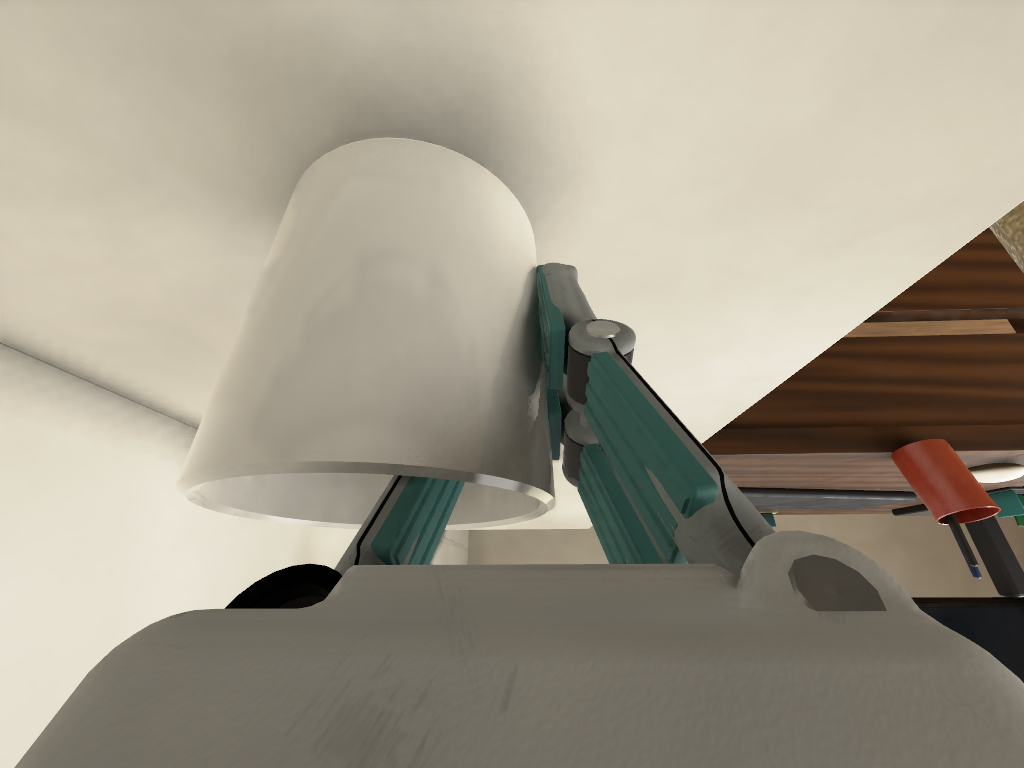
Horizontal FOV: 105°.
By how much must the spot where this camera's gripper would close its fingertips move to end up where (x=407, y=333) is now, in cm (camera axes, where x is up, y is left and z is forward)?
(-0.2, 2.6, -5.1)

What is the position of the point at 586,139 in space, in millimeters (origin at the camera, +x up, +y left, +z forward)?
(89, -27, 142)

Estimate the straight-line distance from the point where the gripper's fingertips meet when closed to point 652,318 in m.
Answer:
0.14

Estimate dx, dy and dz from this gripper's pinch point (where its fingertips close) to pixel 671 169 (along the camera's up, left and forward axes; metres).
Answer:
(0.071, -0.058, 0.023)

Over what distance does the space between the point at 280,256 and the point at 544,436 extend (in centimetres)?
7.8

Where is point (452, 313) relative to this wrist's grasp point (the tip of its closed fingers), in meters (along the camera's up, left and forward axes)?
(0.003, 0.018, -0.044)

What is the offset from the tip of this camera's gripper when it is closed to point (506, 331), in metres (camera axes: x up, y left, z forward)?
(0.000, 0.006, -0.035)

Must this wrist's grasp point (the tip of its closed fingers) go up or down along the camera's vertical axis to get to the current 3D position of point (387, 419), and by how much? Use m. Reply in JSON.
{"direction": "down", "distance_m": 0.019}

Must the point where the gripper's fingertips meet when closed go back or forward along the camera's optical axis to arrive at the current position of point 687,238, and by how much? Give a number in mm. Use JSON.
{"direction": "forward", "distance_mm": 54}

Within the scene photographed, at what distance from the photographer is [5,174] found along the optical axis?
15.3 centimetres

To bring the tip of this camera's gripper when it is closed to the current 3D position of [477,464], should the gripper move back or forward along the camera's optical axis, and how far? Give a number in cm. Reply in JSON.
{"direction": "back", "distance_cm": 5.6}

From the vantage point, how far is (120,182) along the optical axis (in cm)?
15.6

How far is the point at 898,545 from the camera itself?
2332 mm

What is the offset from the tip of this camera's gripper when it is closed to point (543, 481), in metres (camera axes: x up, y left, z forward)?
(-0.035, -0.003, -0.041)

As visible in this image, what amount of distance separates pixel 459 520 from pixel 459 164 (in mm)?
114

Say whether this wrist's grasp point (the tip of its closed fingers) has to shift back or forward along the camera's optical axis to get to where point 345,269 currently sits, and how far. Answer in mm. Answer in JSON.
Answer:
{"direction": "back", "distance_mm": 45}

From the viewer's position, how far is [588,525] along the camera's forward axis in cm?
127.6

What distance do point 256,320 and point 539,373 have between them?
0.220 ft

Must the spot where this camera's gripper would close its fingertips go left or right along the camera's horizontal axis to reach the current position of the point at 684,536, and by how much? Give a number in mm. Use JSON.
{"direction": "right", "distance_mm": 19}

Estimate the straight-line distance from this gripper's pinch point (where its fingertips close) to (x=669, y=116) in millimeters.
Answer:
94
